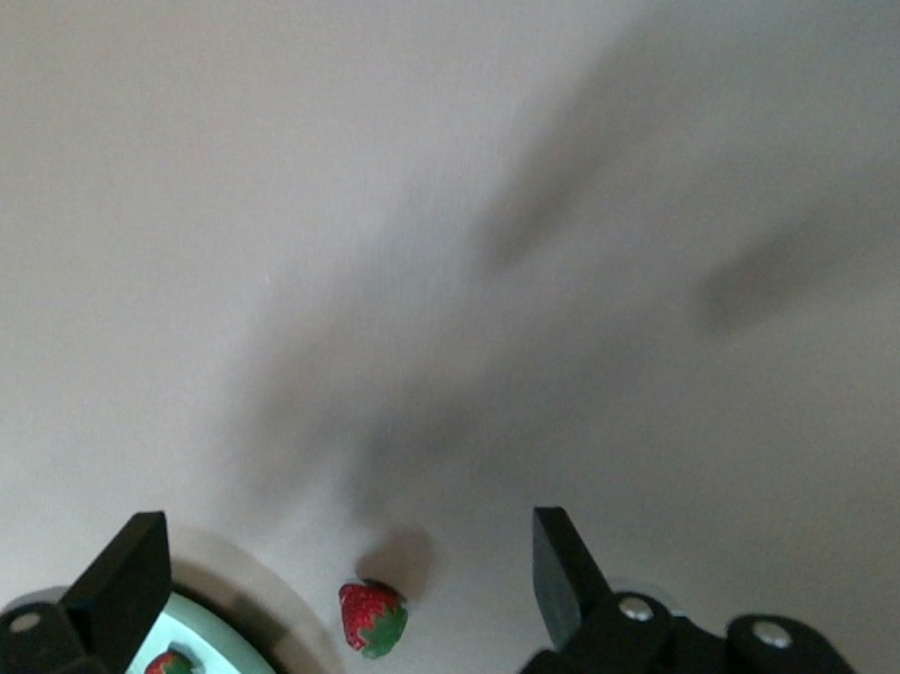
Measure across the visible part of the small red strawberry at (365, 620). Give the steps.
Physical span: about 3.2 cm
Endpoints: (342, 623), (406, 615)
Apparent span = sqrt((406 - 342)^2 + (623 - 615)^2) = 64 px
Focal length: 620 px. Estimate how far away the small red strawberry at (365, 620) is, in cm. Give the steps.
Depth = focal length * physical span / apparent span = 620 * 3.2 / 64 = 31.0 cm
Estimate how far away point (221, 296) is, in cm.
28.1
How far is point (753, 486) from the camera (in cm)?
21.2
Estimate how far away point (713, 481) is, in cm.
21.8
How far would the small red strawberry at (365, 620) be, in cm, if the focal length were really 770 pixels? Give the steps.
Depth = focal length * physical span / apparent span = 770 * 3.2 / 64 = 38.5 cm
